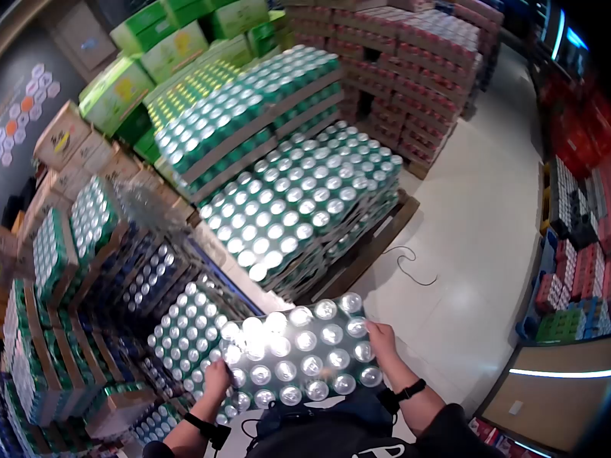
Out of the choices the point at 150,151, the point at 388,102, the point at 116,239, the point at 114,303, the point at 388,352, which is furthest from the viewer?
the point at 388,102

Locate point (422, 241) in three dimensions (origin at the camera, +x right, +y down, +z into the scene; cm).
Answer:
(78.7, 8.0, 145.2)

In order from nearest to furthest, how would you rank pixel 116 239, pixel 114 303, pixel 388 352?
pixel 388 352 < pixel 116 239 < pixel 114 303

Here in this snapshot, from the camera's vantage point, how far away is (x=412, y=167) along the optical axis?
160.8 cm

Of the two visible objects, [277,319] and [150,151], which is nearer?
[277,319]

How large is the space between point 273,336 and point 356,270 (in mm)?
906

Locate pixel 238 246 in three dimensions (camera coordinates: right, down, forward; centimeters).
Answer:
(-22.4, 5.7, 76.5)

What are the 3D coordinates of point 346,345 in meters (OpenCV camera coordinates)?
(0.105, 0.285, 0.524)

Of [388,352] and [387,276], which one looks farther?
[387,276]

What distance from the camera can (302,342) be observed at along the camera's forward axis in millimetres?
539

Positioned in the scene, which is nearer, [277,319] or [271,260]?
[277,319]

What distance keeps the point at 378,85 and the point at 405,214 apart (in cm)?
86.1

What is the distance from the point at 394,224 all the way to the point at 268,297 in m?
0.948

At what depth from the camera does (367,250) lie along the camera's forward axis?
4.644ft

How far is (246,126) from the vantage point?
2.471ft

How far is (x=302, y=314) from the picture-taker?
56.7cm

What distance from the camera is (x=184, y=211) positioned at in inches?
56.30

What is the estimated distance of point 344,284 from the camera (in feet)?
4.424

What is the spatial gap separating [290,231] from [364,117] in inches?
51.25

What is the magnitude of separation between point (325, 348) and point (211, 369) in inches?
11.48

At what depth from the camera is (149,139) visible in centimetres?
109.7

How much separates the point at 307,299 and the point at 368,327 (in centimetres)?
80.1

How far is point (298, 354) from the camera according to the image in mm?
529
